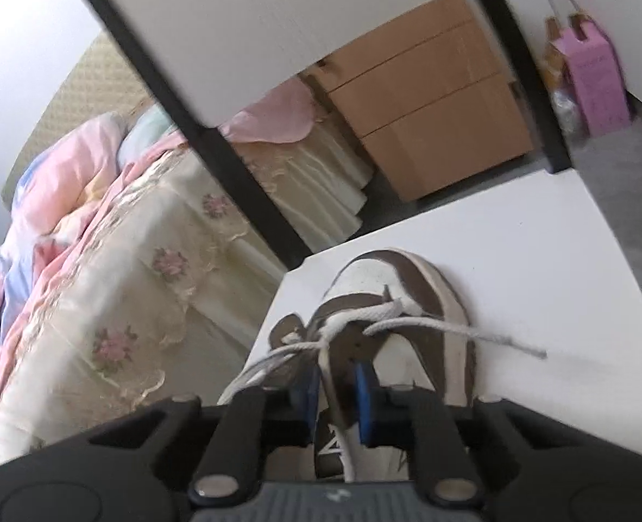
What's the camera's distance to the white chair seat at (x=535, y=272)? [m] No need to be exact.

The white chair seat at (x=535, y=272) sits about 0.27 m away.

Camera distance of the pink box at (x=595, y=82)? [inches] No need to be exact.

I'd say 31 in.

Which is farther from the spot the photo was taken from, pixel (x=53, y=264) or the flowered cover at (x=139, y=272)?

Pixel (x=53, y=264) is further.

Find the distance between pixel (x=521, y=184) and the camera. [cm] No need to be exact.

Depth: 34 cm.

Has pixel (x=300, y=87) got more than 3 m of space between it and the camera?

no

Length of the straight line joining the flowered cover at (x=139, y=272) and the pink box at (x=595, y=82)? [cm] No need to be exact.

About 108 cm.

